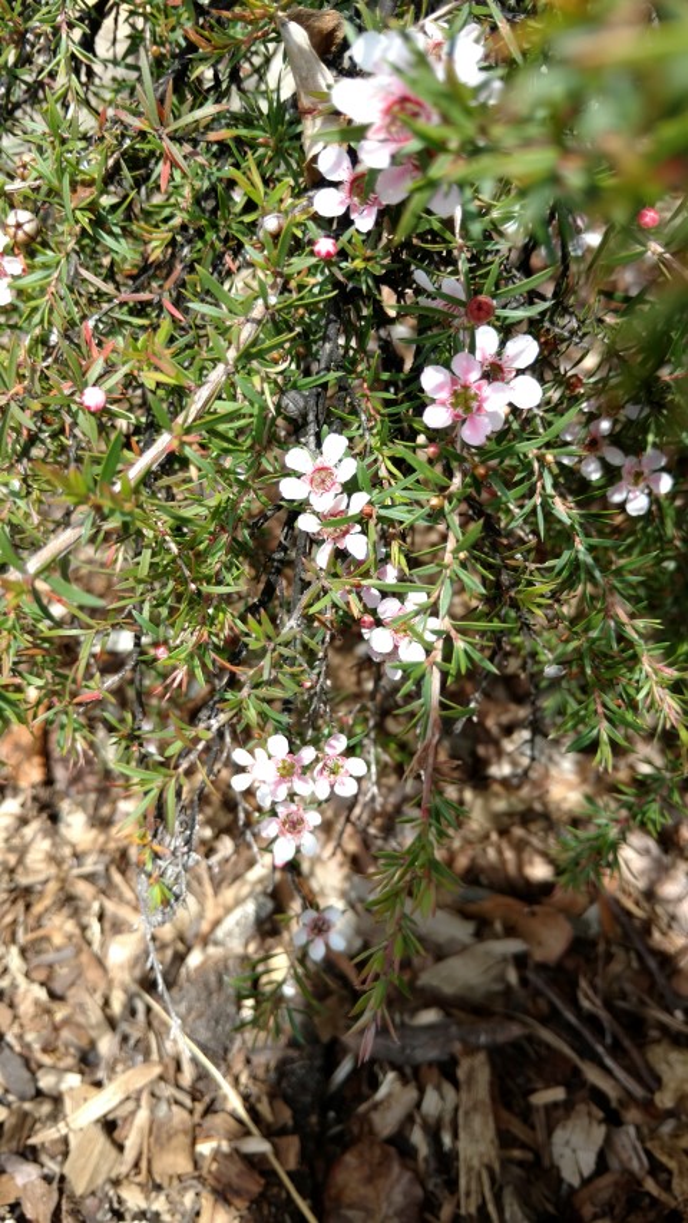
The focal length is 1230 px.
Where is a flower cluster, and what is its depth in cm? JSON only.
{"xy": [392, 121], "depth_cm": 22.9}
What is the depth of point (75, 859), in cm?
53.9
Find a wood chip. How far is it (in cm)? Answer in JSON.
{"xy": [103, 1101], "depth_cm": 47.5}
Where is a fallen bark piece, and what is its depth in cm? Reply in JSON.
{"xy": [476, 1136], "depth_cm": 46.6}
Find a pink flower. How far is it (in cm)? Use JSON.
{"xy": [383, 115], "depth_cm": 22.9}
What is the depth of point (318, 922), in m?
0.427
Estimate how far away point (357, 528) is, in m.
0.317
